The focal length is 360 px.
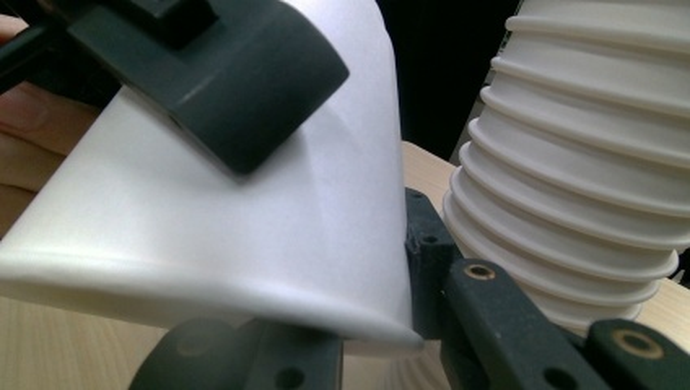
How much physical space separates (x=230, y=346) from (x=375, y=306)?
28mm

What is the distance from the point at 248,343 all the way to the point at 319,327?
0.043 feet

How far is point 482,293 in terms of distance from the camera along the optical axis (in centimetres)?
6.7

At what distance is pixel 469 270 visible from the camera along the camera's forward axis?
0.248ft

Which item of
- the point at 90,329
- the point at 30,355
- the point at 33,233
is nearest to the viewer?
the point at 33,233

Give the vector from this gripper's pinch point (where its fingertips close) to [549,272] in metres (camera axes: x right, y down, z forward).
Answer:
(0.062, 0.020, 0.009)

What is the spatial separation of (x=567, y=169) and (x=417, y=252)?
2.58 inches

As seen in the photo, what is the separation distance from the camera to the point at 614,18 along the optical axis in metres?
0.102

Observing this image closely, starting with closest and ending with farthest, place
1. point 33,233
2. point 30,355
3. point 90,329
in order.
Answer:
point 33,233 < point 30,355 < point 90,329

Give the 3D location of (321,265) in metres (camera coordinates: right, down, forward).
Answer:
(-0.004, 0.013, 0.065)

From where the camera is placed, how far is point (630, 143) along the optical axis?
101mm

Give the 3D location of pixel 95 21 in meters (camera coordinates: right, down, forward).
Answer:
(-0.050, -0.035, 0.070)

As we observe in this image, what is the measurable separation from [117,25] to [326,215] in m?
0.056

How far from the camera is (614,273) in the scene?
0.375 feet

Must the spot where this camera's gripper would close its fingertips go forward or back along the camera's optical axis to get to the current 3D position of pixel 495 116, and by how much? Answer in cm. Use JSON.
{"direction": "forward", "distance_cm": 2.3}

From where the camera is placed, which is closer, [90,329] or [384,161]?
[384,161]

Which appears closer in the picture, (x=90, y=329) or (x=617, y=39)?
(x=617, y=39)

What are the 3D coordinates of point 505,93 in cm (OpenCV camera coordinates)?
(6.0, -3.8, 13.2)

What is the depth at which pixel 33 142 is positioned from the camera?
10.6 cm

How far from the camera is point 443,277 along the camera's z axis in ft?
0.260

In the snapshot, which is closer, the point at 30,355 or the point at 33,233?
the point at 33,233

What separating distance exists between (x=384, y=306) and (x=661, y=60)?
4.09 inches

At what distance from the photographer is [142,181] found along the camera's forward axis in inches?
2.39

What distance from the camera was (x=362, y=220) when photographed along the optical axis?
7.5 centimetres

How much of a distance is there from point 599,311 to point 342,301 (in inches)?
3.84

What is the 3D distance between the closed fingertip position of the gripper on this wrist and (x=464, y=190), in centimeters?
5.3

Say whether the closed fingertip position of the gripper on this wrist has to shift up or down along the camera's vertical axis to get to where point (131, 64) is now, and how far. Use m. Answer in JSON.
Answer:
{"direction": "up", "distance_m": 0.032}
